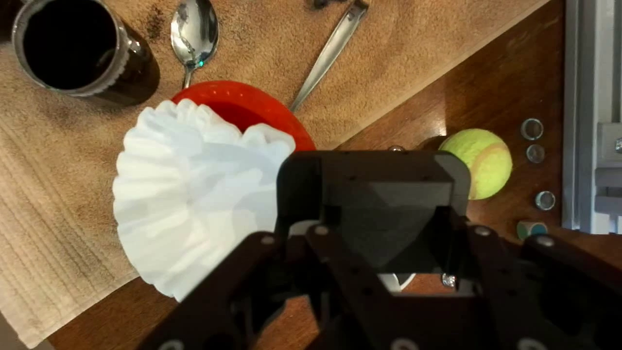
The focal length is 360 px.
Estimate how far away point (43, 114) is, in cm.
32.8
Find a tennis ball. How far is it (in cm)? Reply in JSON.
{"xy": [474, 145], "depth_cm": 29.6}
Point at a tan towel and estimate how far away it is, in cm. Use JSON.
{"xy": [65, 266], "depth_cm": 33.2}
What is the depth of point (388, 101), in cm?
34.5
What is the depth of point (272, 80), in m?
0.338
